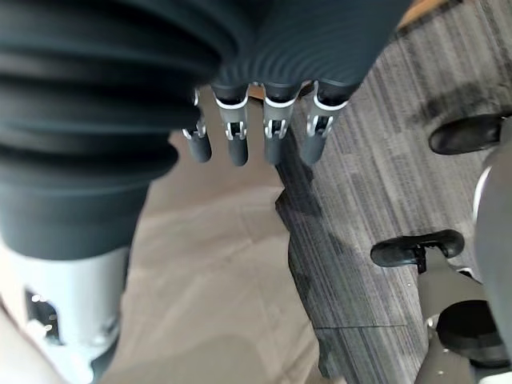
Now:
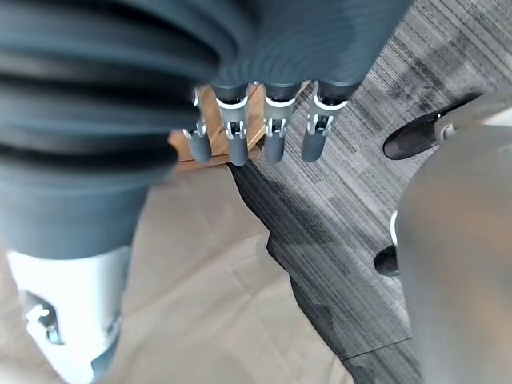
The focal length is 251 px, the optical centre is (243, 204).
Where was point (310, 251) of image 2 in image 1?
[311, 221]
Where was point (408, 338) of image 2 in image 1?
[374, 326]
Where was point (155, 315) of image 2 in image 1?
[155, 227]
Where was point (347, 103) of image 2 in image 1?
[412, 76]
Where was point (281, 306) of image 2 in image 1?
[274, 261]
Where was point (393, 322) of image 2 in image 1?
[366, 308]
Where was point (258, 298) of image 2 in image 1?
[256, 245]
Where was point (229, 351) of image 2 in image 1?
[218, 285]
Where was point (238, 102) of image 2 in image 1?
on the gripper
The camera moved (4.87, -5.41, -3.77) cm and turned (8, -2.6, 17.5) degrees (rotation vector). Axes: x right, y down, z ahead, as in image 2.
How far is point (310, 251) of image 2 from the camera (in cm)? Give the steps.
Match in image 1: (311, 221)
Lens distortion: small
Without the rotation = (311, 221) rotated by (-8, 2.6, -17.5) degrees = (332, 233)
Shift in x = 332 − 310 = 22 px
Pixels from centre = 332 − 243 = 89 px
Depth = (focal length × move right − pixels from centre × move ahead) ÷ shift = (251 × 4.87 − 89 × (-3.77)) ÷ 22 = (1222.37 − (-335.53)) ÷ 22 = 1557.9 ÷ 22 = 70.8 cm
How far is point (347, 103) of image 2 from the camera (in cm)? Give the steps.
Match in image 1: (412, 76)
Lens distortion: small
Without the rotation = (412, 76) rotated by (-8, 2.6, -17.5) degrees = (376, 71)
Shift in y = 71 − 103 = -32 px
Pixels from centre = 71 − 204 = -133 px
Depth = (focal length × move down − pixels from centre × move ahead) ÷ shift = (251 × (-5.41) − (-133) × (-3.77)) ÷ (-32) = (-1357.91 − 501.41) ÷ (-32) = -1859.32 ÷ (-32) = 58.1 cm
